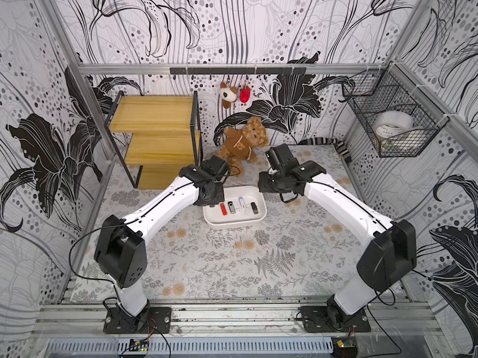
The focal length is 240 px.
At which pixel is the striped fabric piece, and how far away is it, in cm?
(340, 145), 123.1 cm
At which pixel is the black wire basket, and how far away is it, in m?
(400, 118), 0.739 m
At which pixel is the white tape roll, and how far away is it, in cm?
(391, 123), 73.5 cm
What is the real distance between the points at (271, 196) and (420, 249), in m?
0.525
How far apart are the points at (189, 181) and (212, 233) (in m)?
0.429
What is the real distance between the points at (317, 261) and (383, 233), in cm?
46.6
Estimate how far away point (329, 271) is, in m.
0.848
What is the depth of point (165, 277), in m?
0.842
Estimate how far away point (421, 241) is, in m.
0.805
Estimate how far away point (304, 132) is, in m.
1.217
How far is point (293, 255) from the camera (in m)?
0.884
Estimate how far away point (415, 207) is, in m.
0.837
